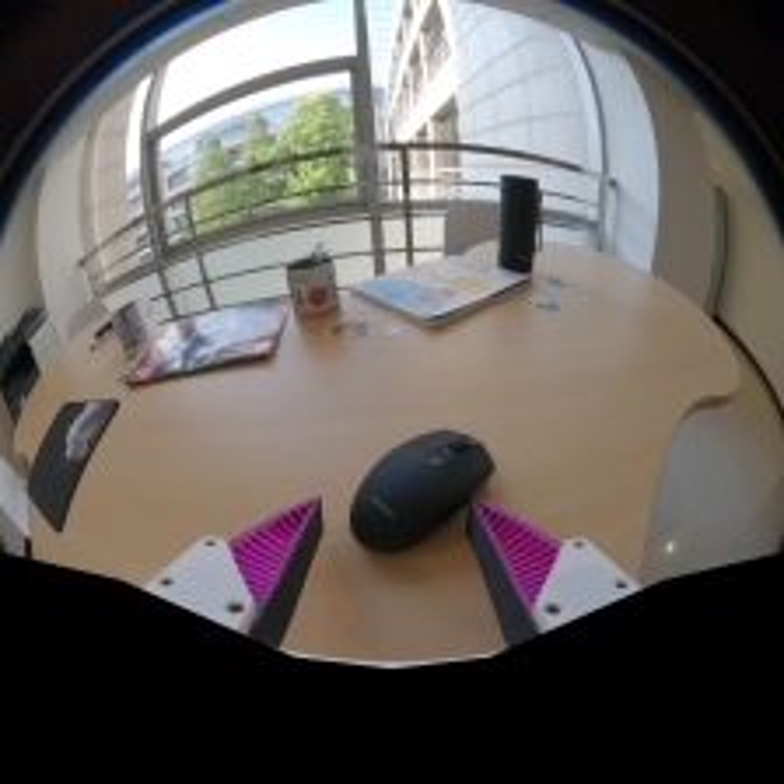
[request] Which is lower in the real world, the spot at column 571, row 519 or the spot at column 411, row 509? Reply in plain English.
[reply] The spot at column 571, row 519 is lower.
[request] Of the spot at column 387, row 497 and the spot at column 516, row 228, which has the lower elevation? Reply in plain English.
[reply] It's the spot at column 387, row 497.
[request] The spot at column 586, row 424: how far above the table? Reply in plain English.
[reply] Its height is 0 millimeters.
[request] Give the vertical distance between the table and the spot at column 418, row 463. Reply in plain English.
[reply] Its height is 40 millimeters.
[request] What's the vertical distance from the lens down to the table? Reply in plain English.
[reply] The camera is at 197 millimeters.
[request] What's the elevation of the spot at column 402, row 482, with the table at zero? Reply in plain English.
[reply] It's 40 millimeters up.
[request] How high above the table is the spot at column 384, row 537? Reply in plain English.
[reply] It's 23 millimeters up.
